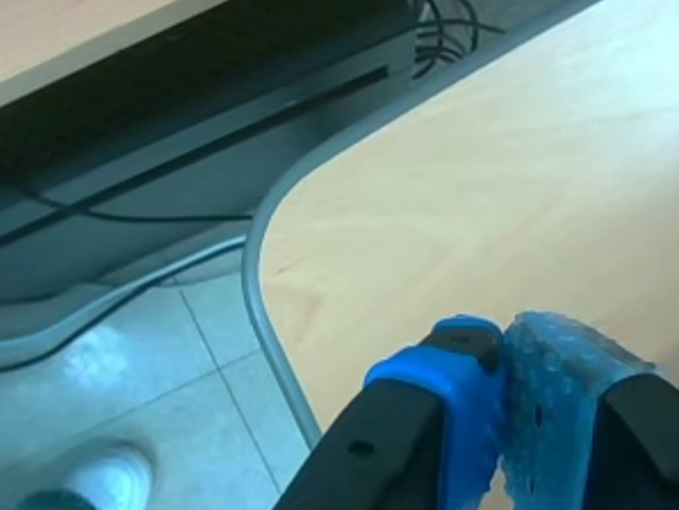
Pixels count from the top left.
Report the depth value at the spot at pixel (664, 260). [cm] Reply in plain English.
The camera sees the spot at pixel (664, 260) at a depth of 36.5 cm.

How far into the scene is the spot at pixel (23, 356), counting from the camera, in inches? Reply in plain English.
Seen from the camera, the spot at pixel (23, 356) lies at a depth of 43.9 in.

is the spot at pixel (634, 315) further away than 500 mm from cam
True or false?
false

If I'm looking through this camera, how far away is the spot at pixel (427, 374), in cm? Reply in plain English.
The range from the camera to the spot at pixel (427, 374) is 10.6 cm.

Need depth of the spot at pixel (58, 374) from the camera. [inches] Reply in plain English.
The spot at pixel (58, 374) has a depth from the camera of 43.9 in.

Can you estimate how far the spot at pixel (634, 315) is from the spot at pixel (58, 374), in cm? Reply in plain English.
The distance separating the spot at pixel (58, 374) and the spot at pixel (634, 315) is roughly 88.9 cm.

